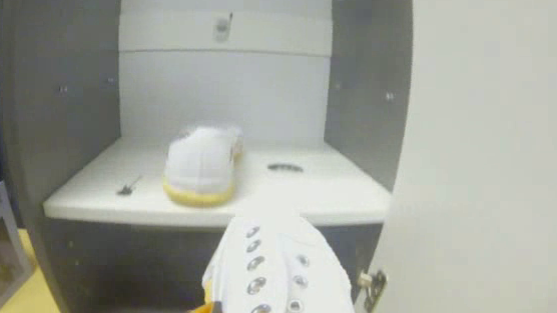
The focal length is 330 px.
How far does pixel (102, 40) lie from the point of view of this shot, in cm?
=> 39 centimetres.
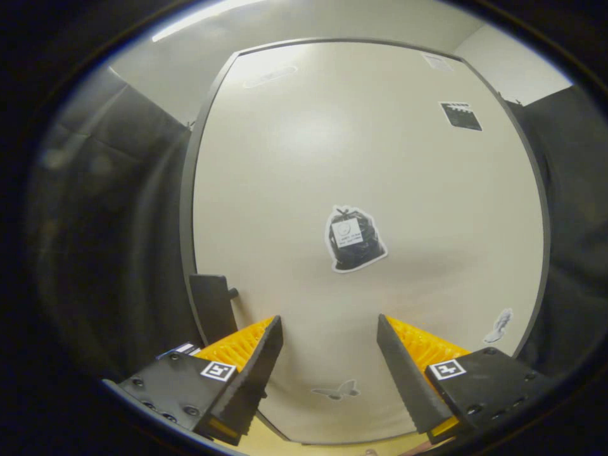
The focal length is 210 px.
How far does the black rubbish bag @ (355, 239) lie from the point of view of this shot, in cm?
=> 14 centimetres.
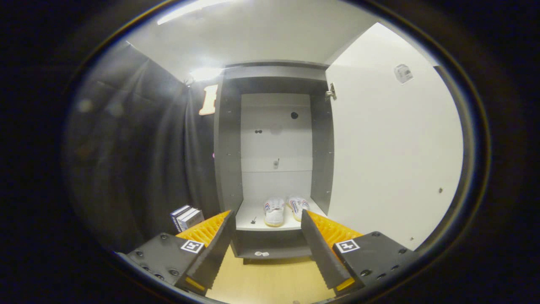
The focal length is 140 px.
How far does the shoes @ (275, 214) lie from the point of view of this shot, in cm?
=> 39 centimetres.
